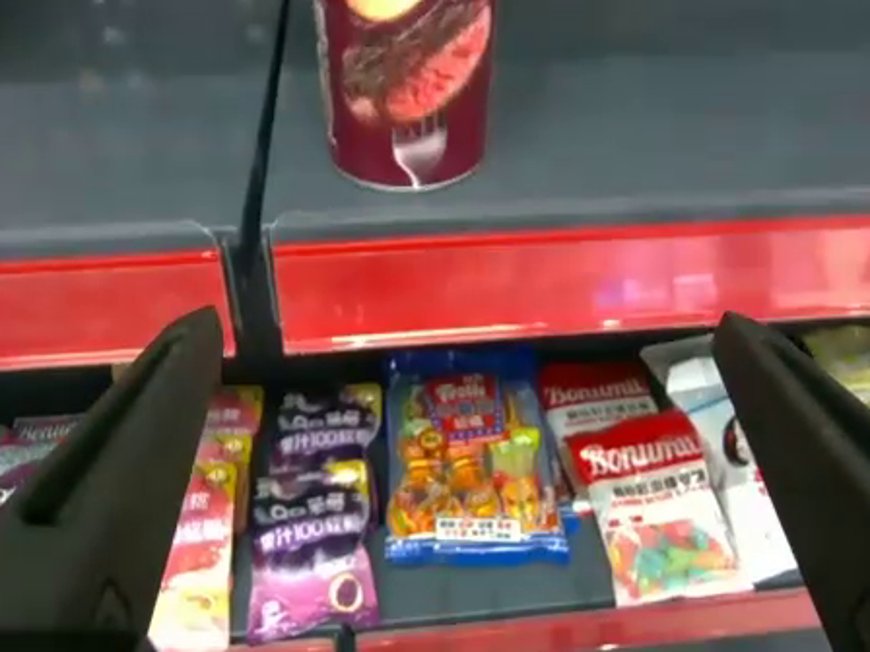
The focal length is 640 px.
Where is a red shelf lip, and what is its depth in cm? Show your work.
Location: (581, 272)
Opposite edges: (659, 226), (665, 327)
Span in the image = √((665 − 659)² + (327 − 226)²) = 101 px
Actual span ≈ 3.9 cm
Depth = focal length × actual span ÷ span in the image = 640 × 3.9 ÷ 101 = 24.7 cm
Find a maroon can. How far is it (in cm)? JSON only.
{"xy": [402, 88], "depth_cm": 21.7}
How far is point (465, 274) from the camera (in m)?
0.229
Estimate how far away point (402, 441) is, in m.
0.607
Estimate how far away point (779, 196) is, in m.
0.232
